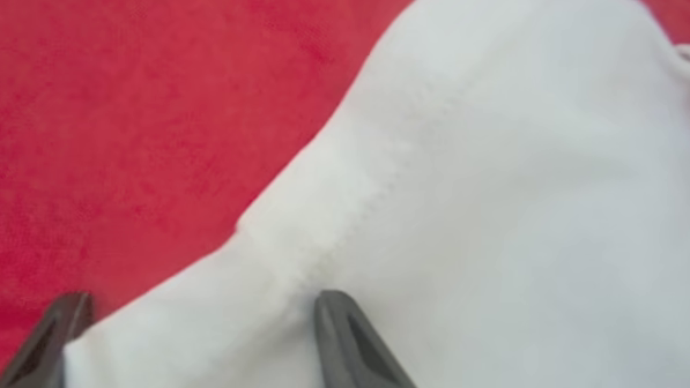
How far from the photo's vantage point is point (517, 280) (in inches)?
4.45

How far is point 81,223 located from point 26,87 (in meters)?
0.033

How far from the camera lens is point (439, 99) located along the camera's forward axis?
12.0 centimetres

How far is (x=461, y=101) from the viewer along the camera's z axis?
0.395 ft

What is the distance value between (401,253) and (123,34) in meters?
0.074

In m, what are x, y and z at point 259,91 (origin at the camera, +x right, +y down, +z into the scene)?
(-0.018, -0.021, 0.120)

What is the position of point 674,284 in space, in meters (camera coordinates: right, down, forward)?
(0.058, 0.017, 0.114)

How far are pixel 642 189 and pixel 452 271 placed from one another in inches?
1.54

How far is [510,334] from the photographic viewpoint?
11.0cm

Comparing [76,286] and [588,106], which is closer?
[76,286]

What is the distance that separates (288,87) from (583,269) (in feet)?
0.218

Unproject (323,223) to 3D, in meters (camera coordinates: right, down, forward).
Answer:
(-0.004, 0.006, 0.110)

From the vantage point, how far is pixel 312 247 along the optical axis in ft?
0.354

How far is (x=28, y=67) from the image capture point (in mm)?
112

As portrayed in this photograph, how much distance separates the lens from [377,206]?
0.113 meters

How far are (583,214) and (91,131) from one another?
97 mm

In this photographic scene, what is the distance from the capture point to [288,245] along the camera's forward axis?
0.352 ft

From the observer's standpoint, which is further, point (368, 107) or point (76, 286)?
point (368, 107)

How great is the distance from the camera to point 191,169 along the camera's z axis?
0.112m

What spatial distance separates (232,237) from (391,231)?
1.18 inches

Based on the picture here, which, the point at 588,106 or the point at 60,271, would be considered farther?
the point at 588,106
